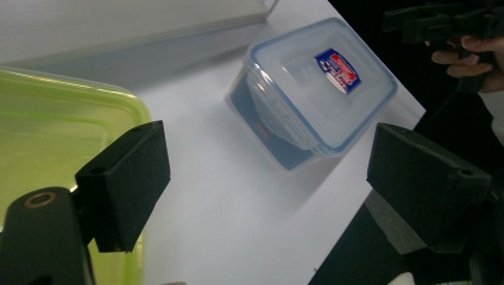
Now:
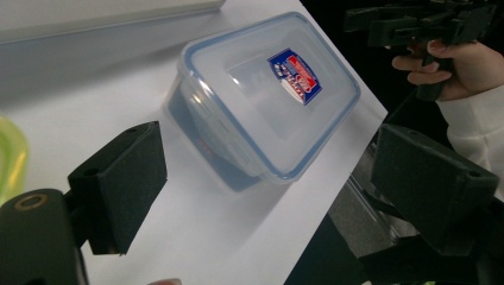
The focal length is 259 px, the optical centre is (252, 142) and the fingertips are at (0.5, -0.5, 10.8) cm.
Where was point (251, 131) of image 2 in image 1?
[304, 113]
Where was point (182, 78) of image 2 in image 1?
[247, 71]
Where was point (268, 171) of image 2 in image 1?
[319, 145]
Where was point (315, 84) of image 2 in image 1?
[355, 78]
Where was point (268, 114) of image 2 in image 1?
[317, 101]
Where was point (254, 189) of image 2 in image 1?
[306, 165]
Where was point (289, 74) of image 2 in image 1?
[332, 69]
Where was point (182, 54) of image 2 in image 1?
[247, 52]
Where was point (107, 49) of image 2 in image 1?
[181, 53]
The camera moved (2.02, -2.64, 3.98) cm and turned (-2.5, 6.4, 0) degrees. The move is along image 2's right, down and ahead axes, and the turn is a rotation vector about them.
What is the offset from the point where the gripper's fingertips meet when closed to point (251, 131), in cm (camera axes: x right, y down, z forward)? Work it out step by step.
In image 1: (304, 113)
Lens distortion: small
Corrected for the turn = (304, 113) rotated by (2.5, -6.4, 0) degrees = (275, 102)
Disparity in y = 102 - 131 = -29 px
Pixels from centre = 102 - 142 = -40 px
Depth = (focal length * move down - pixels from centre * move ahead) / disparity = (259 * (-2.64) - (-40) * 3.98) / (-29) = (-683.76 - (-159.2)) / (-29) = -524.56 / (-29) = 18.1 cm
Right of the camera = (x - centre x) * depth / focal length = (251 - 252) * 18.1 / 259 = -0.1 cm
Down from the camera = (y - centre y) * depth / focal length = (131 - 142) * 18.1 / 259 = -0.8 cm
From the fingertips = (right, down, depth) - fingertips = (-0.1, -0.8, 18.1) - (0.5, -0.5, 10.8) = (-0.6, -0.3, 7.3) cm
Would closing now pinch that exact spot? no
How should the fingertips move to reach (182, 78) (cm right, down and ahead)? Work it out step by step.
In image 1: (247, 71)
Lens distortion: small
Corrected for the turn = (247, 71) rotated by (2.5, -6.4, 0) degrees = (218, 58)
Disparity in x = 218 - 182 = 36 px
Pixels from centre = 218 - 252 = -34 px
Depth = (focal length * move right - pixels from centre * move ahead) / disparity = (259 * 2.02 - (-34) * 3.98) / 36 = (523.18 - (-135.32)) / 36 = 658.5 / 36 = 18.3 cm
Right of the camera = (x - centre x) * depth / focal length = (182 - 252) * 18.3 / 259 = -4.9 cm
Down from the camera = (y - centre y) * depth / focal length = (78 - 142) * 18.3 / 259 = -4.5 cm
From the fingertips = (right, down, depth) - fingertips = (-4.9, -4.5, 18.3) - (0.5, -0.5, 10.8) = (-5.4, -4.0, 7.5) cm
Would closing now pinch that exact spot? no
